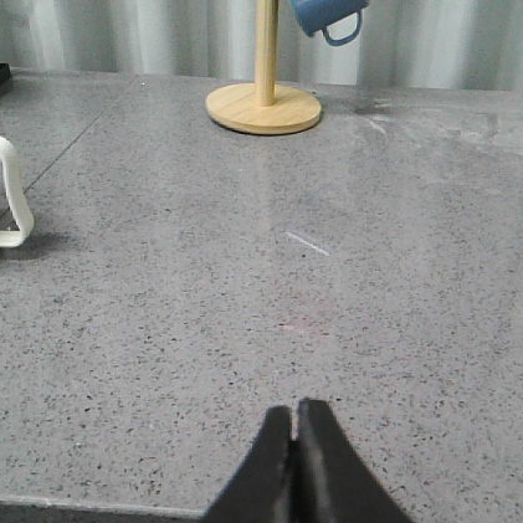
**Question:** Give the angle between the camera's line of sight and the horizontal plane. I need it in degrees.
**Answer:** 33 degrees

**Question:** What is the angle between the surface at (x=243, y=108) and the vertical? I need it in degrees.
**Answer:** 87 degrees

